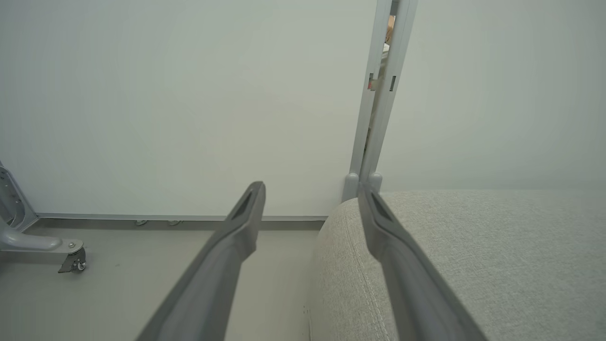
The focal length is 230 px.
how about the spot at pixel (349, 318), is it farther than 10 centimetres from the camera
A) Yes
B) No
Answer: A) Yes
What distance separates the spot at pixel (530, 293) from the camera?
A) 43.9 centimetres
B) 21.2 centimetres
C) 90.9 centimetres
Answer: B) 21.2 centimetres
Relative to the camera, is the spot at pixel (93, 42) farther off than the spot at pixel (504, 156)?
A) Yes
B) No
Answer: B) No
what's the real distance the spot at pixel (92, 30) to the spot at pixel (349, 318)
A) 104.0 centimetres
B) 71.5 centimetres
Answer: B) 71.5 centimetres
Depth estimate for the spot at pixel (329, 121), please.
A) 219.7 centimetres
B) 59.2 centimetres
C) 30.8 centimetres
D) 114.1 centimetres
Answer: B) 59.2 centimetres
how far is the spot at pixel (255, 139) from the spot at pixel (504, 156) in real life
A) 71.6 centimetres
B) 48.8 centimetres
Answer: A) 71.6 centimetres
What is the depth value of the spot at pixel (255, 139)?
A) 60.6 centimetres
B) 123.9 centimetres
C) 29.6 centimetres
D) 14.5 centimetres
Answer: A) 60.6 centimetres
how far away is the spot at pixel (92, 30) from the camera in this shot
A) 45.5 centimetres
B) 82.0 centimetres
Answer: A) 45.5 centimetres
